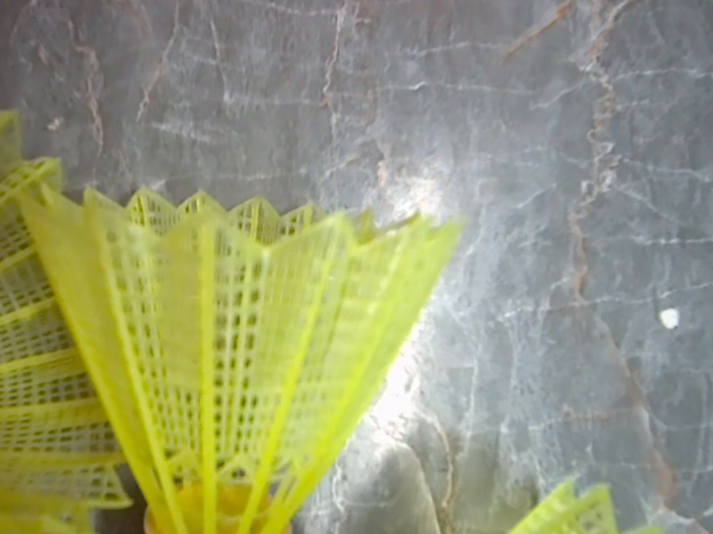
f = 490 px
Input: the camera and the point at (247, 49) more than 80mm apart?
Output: yes
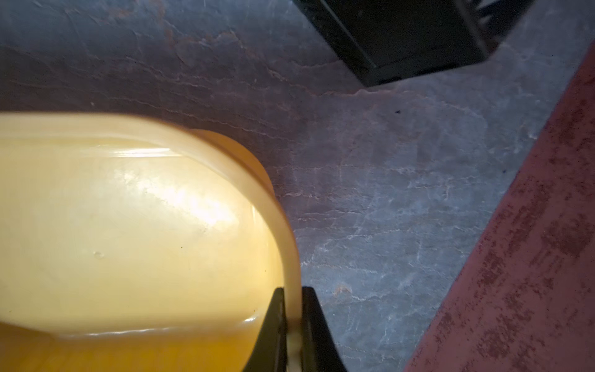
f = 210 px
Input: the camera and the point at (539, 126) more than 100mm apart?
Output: yes
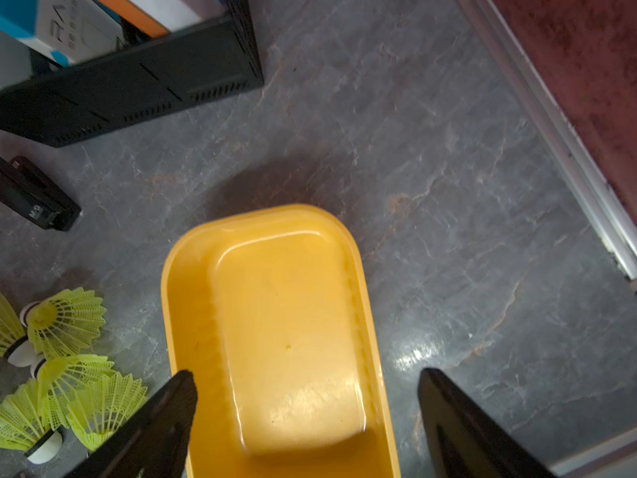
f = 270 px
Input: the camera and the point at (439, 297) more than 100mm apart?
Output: yes
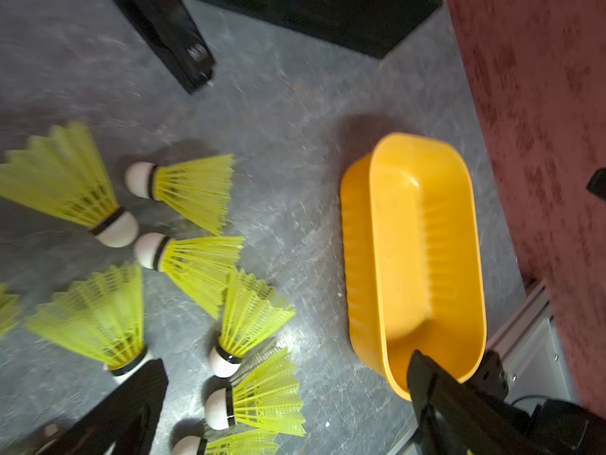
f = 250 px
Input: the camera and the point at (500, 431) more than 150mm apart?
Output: no
